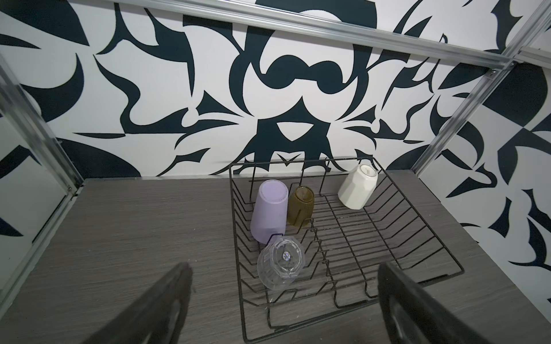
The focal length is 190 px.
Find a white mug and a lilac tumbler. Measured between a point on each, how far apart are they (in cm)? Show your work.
White mug: at (356, 189), depth ≈ 53.2 cm
Lilac tumbler: at (268, 221), depth ≈ 40.3 cm
Gap in the image plane ≈ 23.9 cm
Depth gap = 53.2 - 40.3 = 12.9 cm
Total distance = √(gap in the image plane² + depth gap²) = √(23.9² + 12.9²) = 27.2 cm
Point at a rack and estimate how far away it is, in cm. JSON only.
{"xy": [349, 239], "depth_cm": 52.5}
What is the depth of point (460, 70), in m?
0.589
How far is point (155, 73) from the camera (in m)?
0.419
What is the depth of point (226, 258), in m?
0.435
